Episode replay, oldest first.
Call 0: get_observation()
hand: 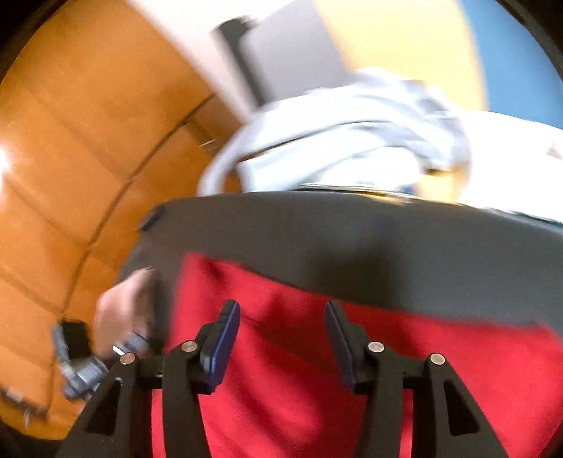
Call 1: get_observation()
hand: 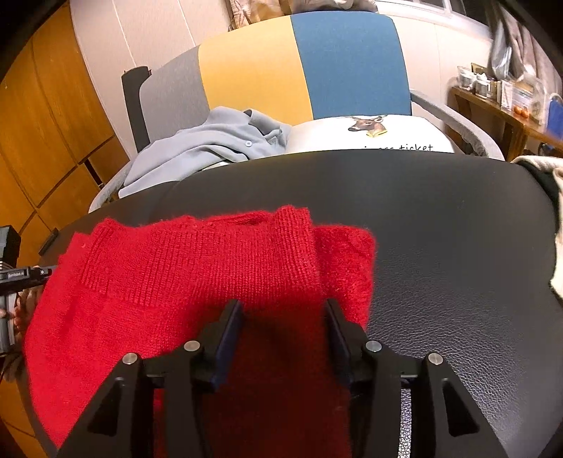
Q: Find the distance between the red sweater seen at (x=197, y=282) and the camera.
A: The depth is 5.9 in.
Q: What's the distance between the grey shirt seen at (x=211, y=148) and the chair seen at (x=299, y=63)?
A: It's about 17.0 in.
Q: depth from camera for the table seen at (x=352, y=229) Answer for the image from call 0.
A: It's 9.3 in away.
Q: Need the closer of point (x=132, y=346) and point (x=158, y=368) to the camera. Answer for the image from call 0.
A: The nearer one is point (x=158, y=368).
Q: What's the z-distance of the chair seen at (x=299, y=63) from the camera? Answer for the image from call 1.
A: It's 21.6 in away.
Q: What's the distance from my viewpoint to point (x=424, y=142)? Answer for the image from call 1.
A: Estimated at 16.3 in.
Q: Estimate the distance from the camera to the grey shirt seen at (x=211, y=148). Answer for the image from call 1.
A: Looks like 22.5 in.
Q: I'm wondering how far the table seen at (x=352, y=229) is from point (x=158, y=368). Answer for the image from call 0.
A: About 8.9 in.
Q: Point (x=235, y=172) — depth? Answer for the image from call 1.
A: It's roughly 12.2 in from the lens.
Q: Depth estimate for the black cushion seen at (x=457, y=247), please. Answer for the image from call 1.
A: That's 5.8 in.
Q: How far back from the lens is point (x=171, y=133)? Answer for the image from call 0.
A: That's 35.3 in.
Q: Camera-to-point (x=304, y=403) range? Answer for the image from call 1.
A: 3.6 in from the camera.
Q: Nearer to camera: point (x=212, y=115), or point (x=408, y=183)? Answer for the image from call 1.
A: Should be point (x=408, y=183).
